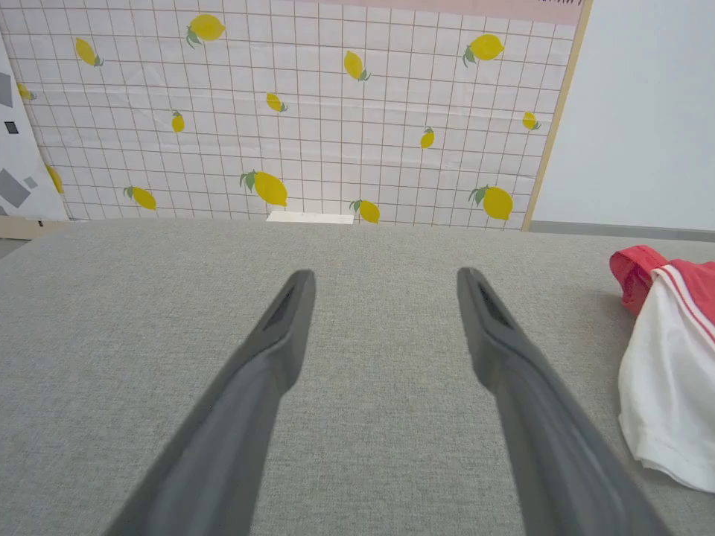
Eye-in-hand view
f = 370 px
- Can you tell me which is farther away, the point at (95, 260) or the point at (535, 318)?
- the point at (95, 260)
- Depth order question: does the point at (504, 345) come after the point at (599, 259) going away from the camera? Write 1 for yes and 0 for no.
- 0
- Order the point at (375, 463) and the point at (363, 259) by distance to the camera: which is closest?
- the point at (375, 463)
- In this picture, how far from the camera is the point at (472, 63)?
- about 0.762 m
- distance the point at (535, 318) and the point at (504, 345)
- about 0.235 m
- What is the distance between the point at (472, 63) and the point at (375, 463), measured point to point?
- about 0.827 m
